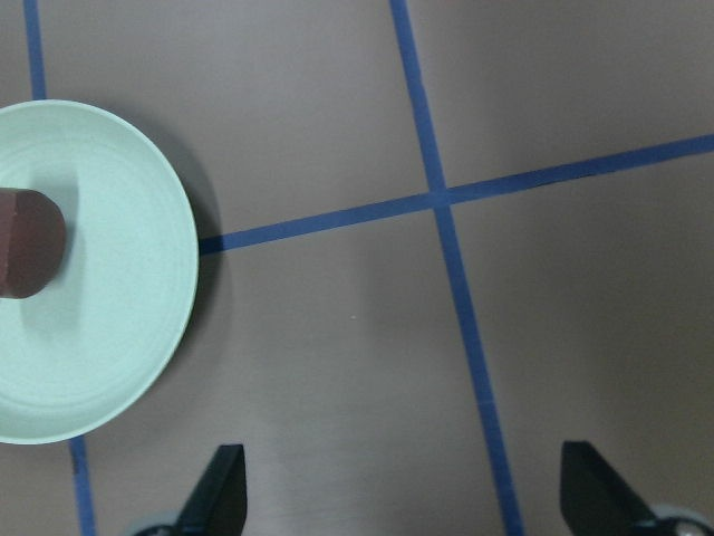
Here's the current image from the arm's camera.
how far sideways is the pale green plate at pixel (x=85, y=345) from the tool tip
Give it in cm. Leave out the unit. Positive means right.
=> -17.7
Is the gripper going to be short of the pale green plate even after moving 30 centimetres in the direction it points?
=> No.
